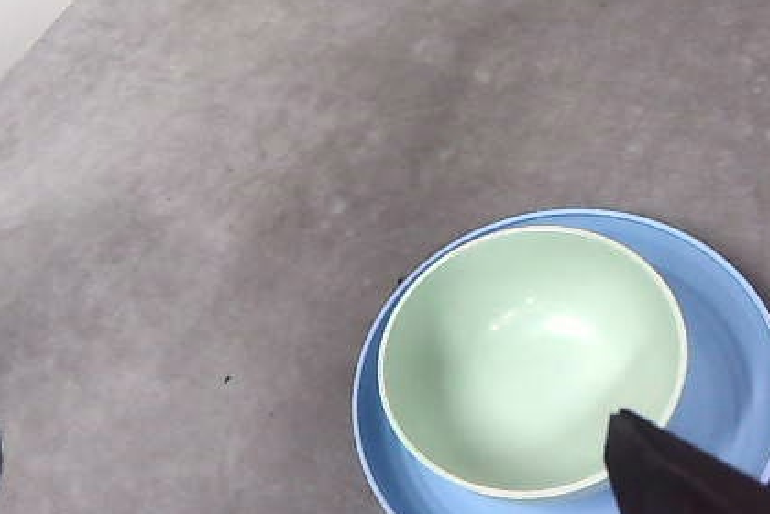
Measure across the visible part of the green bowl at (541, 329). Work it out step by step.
Physical size ≈ 13.3 cm
Opposite edges: (428, 464), (636, 255)
Size in pixels = √((636 - 428)² + (464 - 255)²) = 295 px
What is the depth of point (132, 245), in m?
0.611
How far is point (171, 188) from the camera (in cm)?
63.2
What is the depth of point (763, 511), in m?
0.090
